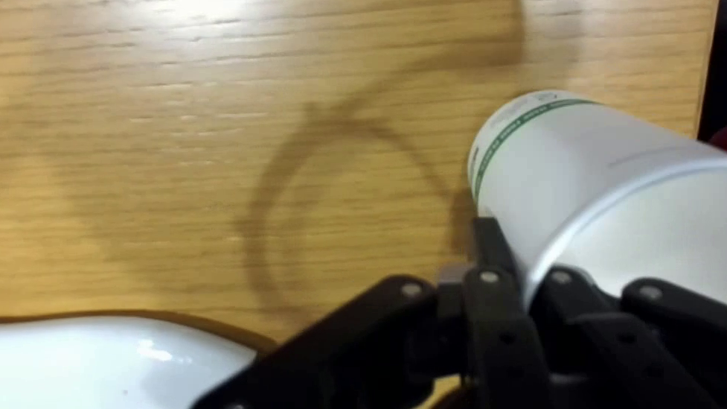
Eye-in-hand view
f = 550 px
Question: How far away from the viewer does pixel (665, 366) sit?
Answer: About 9 cm.

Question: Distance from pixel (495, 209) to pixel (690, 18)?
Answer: About 12 cm.

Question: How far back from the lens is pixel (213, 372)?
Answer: It's about 24 cm away.

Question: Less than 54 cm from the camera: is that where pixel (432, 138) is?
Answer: Yes.

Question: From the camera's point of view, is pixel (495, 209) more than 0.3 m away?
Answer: No.

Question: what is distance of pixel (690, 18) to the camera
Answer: Approximately 21 cm.

